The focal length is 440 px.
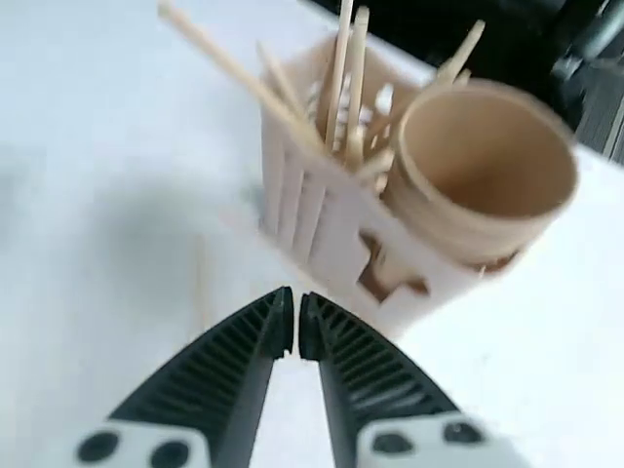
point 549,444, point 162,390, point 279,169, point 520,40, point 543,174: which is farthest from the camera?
point 520,40

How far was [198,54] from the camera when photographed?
40.4cm

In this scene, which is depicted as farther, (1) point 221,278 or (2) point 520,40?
(2) point 520,40

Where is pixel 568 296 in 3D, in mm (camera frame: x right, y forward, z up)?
(201, 358, -51)

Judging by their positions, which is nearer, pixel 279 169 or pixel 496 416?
pixel 279 169

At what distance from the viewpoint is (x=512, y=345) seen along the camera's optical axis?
33.6 cm

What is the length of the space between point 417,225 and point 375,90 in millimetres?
103

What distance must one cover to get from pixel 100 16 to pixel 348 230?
34.4 cm

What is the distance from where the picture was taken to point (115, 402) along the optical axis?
0.286m

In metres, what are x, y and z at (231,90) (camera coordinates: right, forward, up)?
(-0.080, 0.393, 0.129)

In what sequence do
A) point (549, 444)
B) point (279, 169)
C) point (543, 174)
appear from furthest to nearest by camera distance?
point (549, 444) > point (279, 169) > point (543, 174)

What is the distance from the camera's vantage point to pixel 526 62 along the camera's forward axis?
24.66 inches

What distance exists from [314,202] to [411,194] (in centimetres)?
7.7

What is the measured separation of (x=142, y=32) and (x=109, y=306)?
0.838 feet

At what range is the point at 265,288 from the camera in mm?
327

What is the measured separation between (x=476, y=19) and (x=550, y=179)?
54.2cm

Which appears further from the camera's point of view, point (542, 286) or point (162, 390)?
point (542, 286)

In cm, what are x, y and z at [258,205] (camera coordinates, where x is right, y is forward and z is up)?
(-5.0, 35.2, 2.3)

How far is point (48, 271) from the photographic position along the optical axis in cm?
31.1

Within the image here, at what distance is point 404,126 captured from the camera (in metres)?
0.169

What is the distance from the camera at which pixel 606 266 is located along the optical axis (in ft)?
1.227

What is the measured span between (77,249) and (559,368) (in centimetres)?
36.8

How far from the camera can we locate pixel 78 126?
1.177 feet
